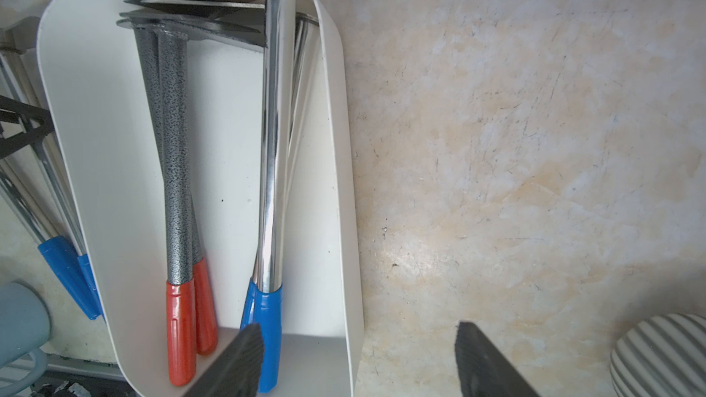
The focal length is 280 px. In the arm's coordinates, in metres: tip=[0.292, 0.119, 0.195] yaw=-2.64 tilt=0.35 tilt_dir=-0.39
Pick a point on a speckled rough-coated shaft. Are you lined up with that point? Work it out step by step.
Speckled rough-coated shaft: at (171, 40)
Where the gripper would land: (406, 183)
Gap right in the image ~ -0.205 m
Gap up in the image ~ 0.118 m
Image right, in the arm's axes = (cos(yaw), sin(yaw)) = (cos(-2.64), sin(-2.64)) = (-0.877, -0.481)
Image up, in the arm's axes = (-sin(yaw), cos(yaw)) = (0.481, -0.877)
Move = gap right * image right + gap up * image up = -0.205 * (-0.877, -0.481) + 0.118 * (0.481, -0.877) = (0.237, -0.005) m
New position = tip + move = (0.292, 0.119) + (0.237, -0.005) = (0.529, 0.114) m
Distance to move = sqrt(0.237**2 + (-0.005)**2) = 0.237 m
Lined up (within 0.02 m)? 0.237 >= 0.02, so no
